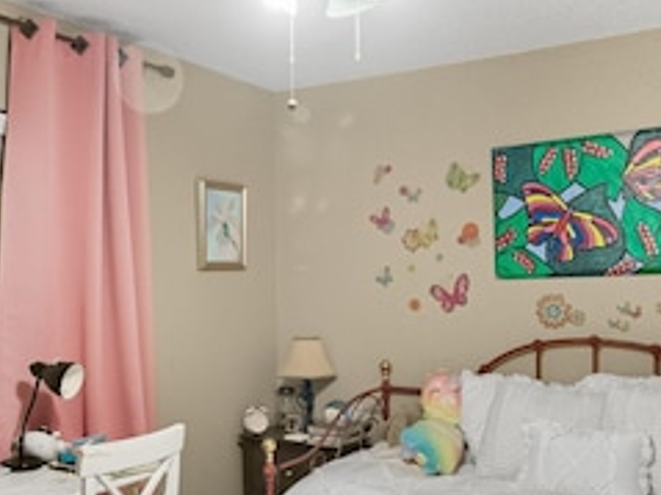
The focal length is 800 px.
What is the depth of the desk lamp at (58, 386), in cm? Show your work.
Edges: (59, 360), (36, 466)
Real size ≈ 39.3 cm
Size in pixels = √((59 − 36)² + (466 − 360)²) = 108 px
Distance from the camera = focal length × real size ÷ size in pixels = 800 × 39.3 ÷ 108 = 291.1 cm
